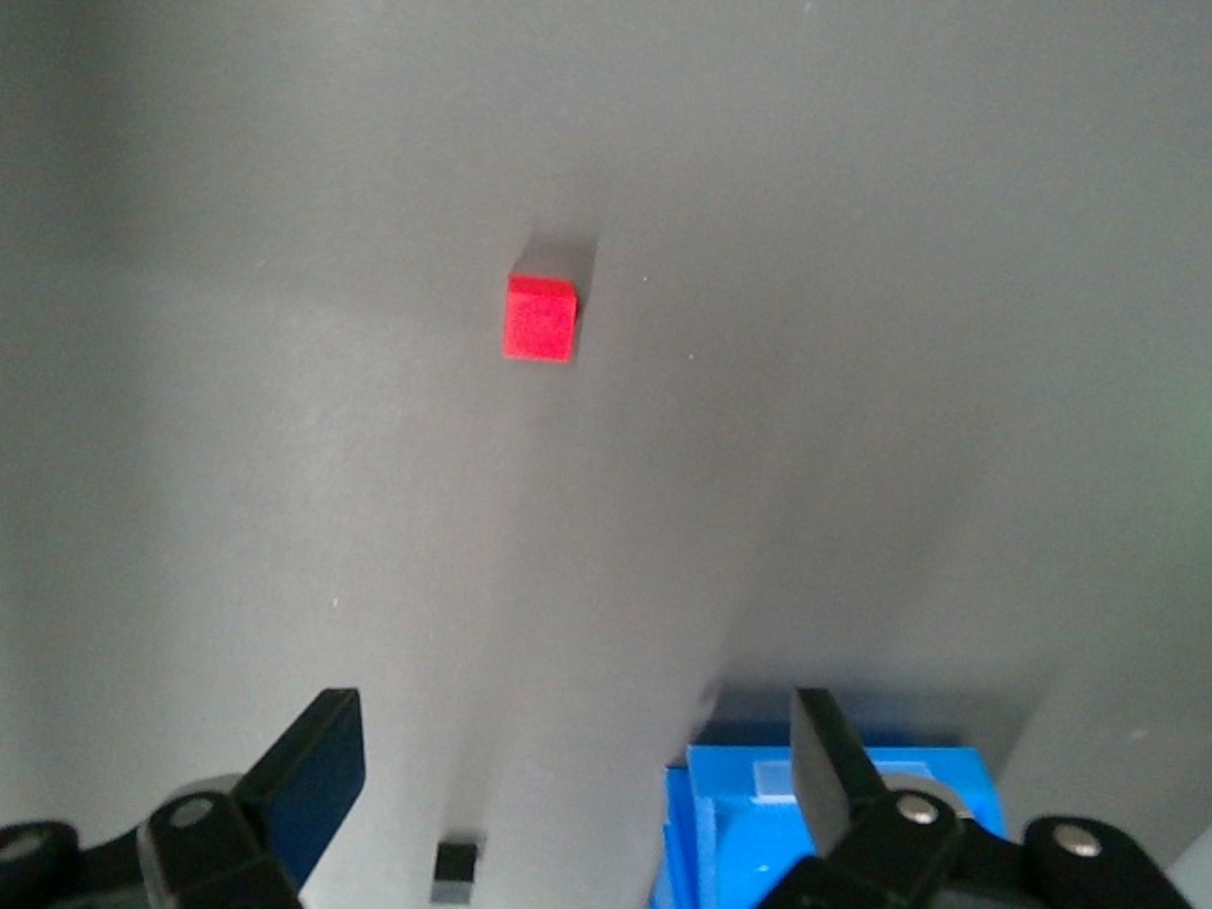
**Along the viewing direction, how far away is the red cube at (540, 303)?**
Somewhere near 39.2 cm.

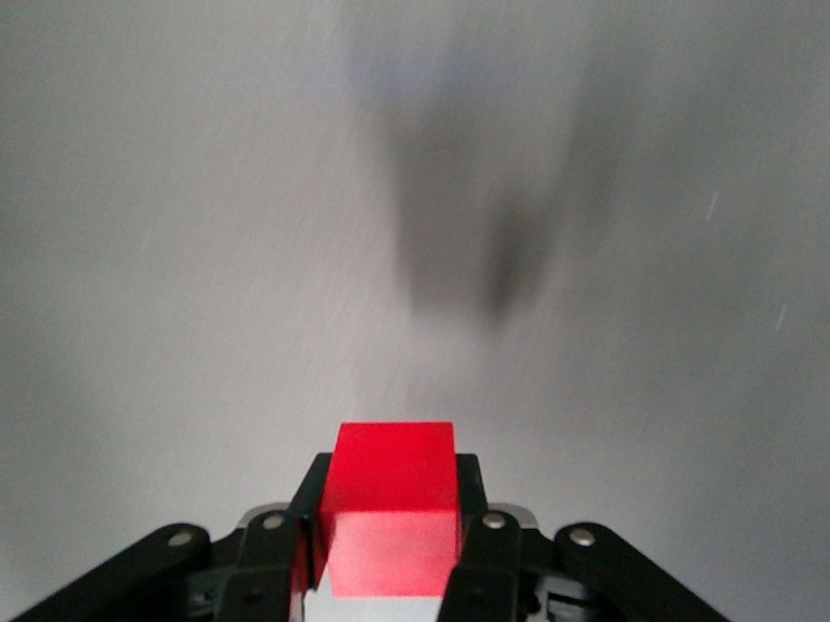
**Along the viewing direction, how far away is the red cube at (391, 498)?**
Somewhere near 12.8 cm.

